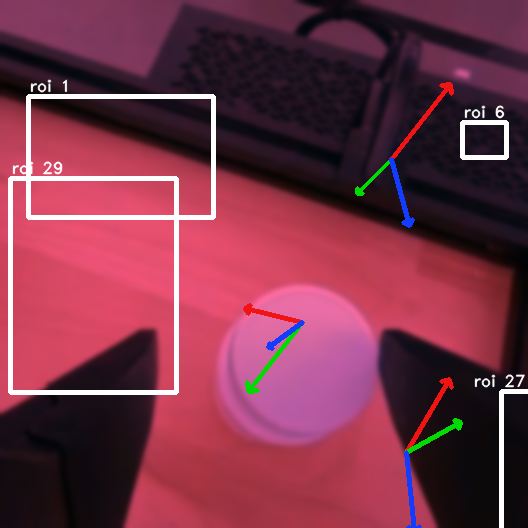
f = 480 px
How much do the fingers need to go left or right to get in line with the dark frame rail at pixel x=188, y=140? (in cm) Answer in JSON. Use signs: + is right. {"right_cm": -2.4}
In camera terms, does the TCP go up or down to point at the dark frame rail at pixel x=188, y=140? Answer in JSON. {"result": "up"}
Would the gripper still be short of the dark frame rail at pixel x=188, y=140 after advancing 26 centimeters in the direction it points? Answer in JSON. {"result": false}
